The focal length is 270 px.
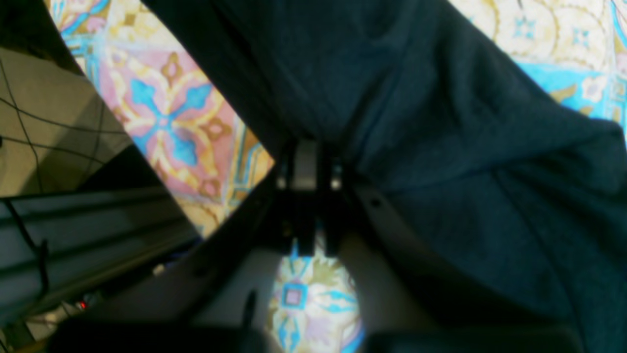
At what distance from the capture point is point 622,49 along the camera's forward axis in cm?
12.5

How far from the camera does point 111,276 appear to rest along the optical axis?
0.216 meters

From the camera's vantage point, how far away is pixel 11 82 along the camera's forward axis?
1.014 m

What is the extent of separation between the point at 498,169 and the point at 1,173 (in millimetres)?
1589

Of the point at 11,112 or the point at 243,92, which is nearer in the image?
the point at 243,92

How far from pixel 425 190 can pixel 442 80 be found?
5.0 centimetres

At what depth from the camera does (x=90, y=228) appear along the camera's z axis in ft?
0.658

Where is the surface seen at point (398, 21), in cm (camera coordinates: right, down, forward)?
(4.0, -7.2, 12.4)

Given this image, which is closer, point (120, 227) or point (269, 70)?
point (269, 70)

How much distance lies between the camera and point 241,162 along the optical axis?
0.500 ft

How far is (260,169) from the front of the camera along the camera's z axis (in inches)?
5.96

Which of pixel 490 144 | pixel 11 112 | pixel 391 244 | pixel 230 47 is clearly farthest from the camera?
pixel 11 112

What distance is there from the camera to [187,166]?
0.513 ft

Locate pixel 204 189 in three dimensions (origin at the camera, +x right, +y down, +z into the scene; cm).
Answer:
(-6.3, 0.7, 15.5)

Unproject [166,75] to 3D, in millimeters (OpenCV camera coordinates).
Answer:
(-86, -59, 157)

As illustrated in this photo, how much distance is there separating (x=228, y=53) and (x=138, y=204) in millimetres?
186

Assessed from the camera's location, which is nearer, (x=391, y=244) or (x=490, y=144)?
(x=391, y=244)

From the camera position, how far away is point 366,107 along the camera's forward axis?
125mm

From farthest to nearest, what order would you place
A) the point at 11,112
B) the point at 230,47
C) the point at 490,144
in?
1. the point at 11,112
2. the point at 230,47
3. the point at 490,144

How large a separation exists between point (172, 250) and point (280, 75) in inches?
9.26

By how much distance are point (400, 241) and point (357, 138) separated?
67 mm

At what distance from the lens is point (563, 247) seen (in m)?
0.118

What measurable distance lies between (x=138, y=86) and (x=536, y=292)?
9.18 inches
